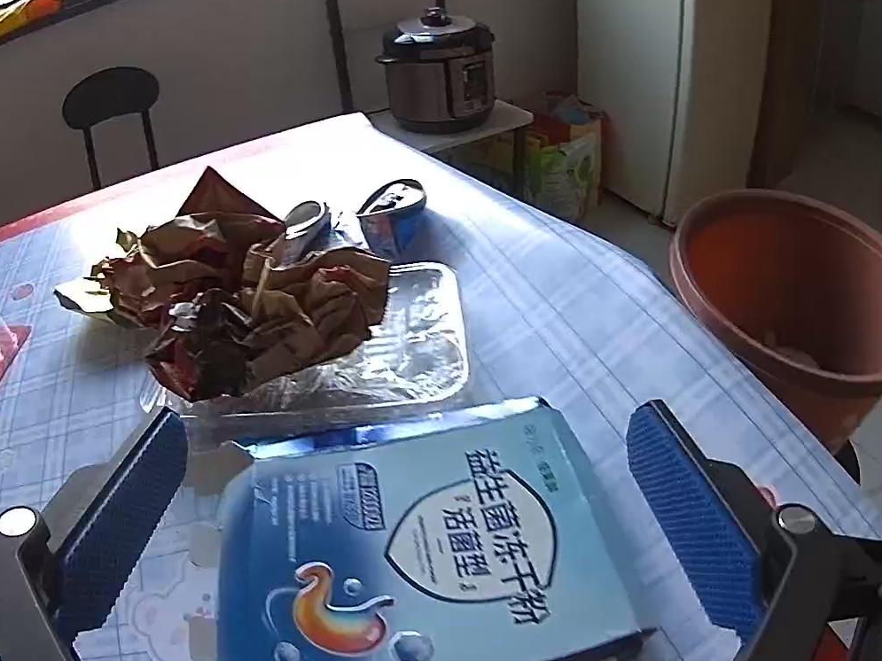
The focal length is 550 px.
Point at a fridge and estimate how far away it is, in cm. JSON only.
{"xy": [670, 39], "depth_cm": 129.2}
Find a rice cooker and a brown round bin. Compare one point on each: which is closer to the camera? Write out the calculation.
Rice cooker: pixel (439, 63), depth ~ 118.7 cm
Brown round bin: pixel (793, 283), depth ~ 46.8 cm
Compare the depths: 46.8 < 118.7
Closer: brown round bin
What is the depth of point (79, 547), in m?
0.062
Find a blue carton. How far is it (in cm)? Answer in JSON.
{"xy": [433, 571], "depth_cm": 17.0}
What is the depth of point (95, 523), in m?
0.068
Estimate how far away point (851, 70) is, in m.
2.165
